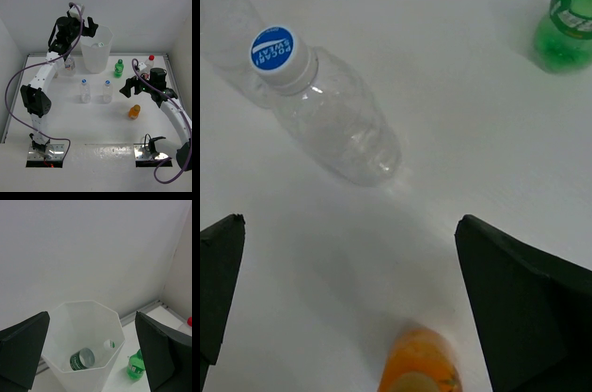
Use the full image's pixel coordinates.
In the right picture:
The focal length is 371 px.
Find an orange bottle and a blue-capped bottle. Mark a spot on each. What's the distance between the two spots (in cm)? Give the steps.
Orange bottle: at (420, 371), depth: about 24.8 cm
Blue-capped bottle: at (326, 115), depth: about 22.8 cm
Gap in the image plane: about 18.1 cm
Depth gap = 24.8 - 22.8 = 2.0 cm
Total distance = sqrt(gap in the image plane^2 + depth gap^2) = sqrt(18.1^2 + 2.0^2) = 18.2 cm
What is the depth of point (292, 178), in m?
0.396
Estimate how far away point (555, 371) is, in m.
0.078
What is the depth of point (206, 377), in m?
0.360
